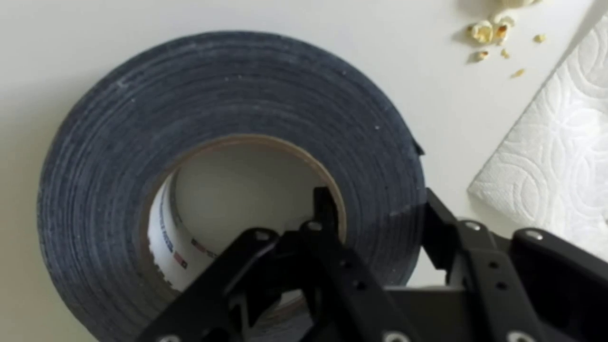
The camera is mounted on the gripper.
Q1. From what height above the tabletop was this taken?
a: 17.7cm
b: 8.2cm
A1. a: 17.7cm

